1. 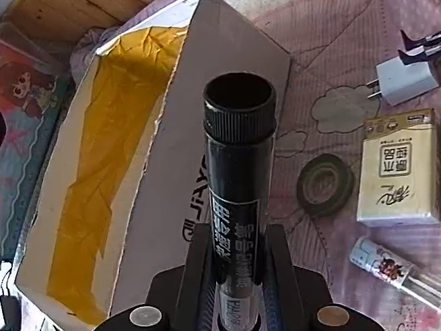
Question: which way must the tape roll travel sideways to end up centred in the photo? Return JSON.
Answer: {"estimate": "left"}

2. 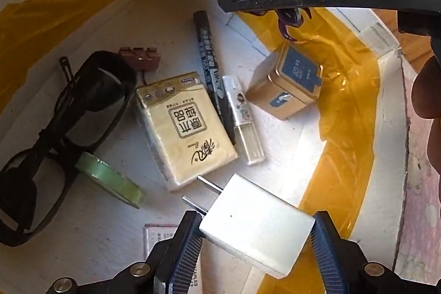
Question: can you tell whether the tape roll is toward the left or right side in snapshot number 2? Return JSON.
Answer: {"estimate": "left"}

